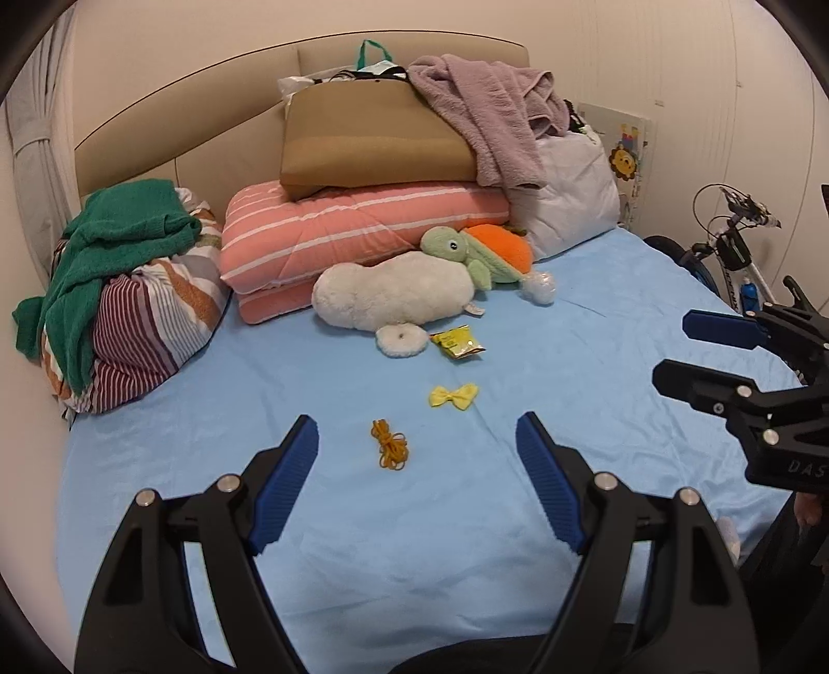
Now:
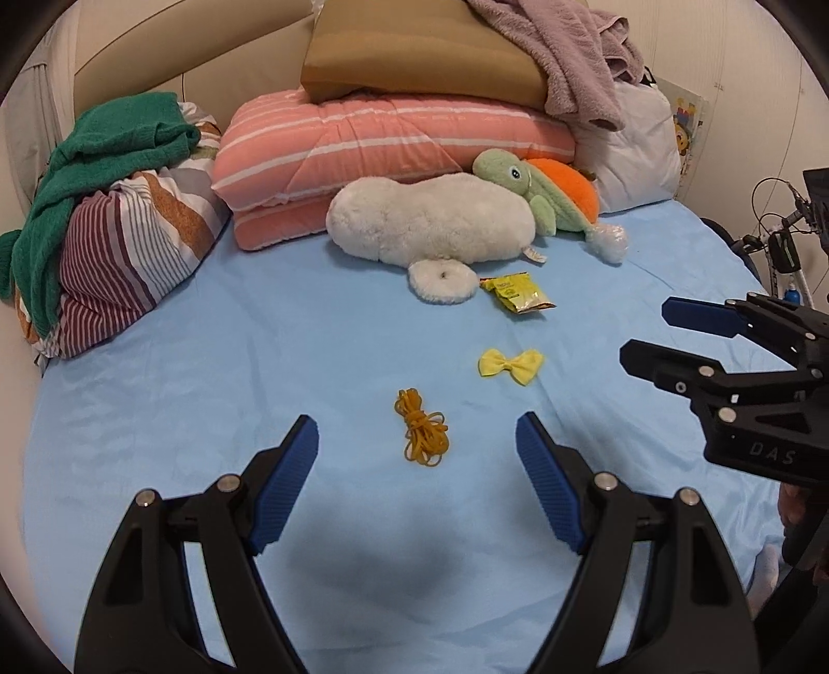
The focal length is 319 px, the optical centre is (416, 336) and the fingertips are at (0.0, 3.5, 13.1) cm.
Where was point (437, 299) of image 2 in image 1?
[397, 354]
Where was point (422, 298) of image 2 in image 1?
[387, 354]
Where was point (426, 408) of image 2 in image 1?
[392, 431]
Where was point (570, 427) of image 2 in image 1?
[500, 437]
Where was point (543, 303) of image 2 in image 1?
[475, 348]
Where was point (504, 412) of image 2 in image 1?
[449, 430]
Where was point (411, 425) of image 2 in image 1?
[382, 443]
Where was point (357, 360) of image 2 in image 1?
[341, 402]
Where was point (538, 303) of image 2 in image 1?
[471, 349]
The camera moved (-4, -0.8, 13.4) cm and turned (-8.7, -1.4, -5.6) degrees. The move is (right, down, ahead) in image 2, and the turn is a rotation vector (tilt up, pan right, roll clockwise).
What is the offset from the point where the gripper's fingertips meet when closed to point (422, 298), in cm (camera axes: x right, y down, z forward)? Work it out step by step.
Match in image 1: (387, 354)
Lens distortion: small
Without the rotation = (387, 354) rotated by (8.7, 1.4, 5.6) degrees = (396, 303)
Parallax in x = 396 - 422 = -26 px
Pixels from centre = 396 - 416 = -20 px
Depth = (focal length * move right - pixels from centre * move ahead) / parallax = (319 * (-4) - (-20) * 13.4) / (-26) = (-1276 - (-268)) / (-26) = -1008 / (-26) = 38.8 cm
Right of the camera = (x - centre x) * depth / focal length = (422 - 416) * 38.8 / 319 = 0.7 cm
Down from the camera = (y - centre y) * depth / focal length = (298 - 336) * 38.8 / 319 = -4.6 cm
Offset = (right, down, depth) - fingertips = (0.7, -4.6, 38.8) - (0.0, 3.5, 13.1) = (0.7, -8.1, 25.7) cm
Would the fingertips close on that exact spot? no
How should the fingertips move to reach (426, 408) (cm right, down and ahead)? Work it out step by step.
Match in image 1: (392, 431)
Lens distortion: small
Without the rotation = (392, 431) rotated by (8.7, 1.4, 5.6) degrees = (394, 378)
Parallax in x = 394 - 426 = -32 px
Pixels from centre = 394 - 416 = -22 px
Depth = (focal length * move right - pixels from centre * move ahead) / parallax = (319 * (-4) - (-22) * 13.4) / (-32) = (-1276 - (-294.8)) / (-32) = -981.2 / (-32) = 30.7 cm
Right of the camera ≈ 1.0 cm
Down from the camera ≈ 7.1 cm
Offset = (right, down, depth) - fingertips = (1.0, 7.1, 30.7) - (0.0, 3.5, 13.1) = (1.0, 3.6, 17.6) cm
Would the fingertips close on that exact spot? no
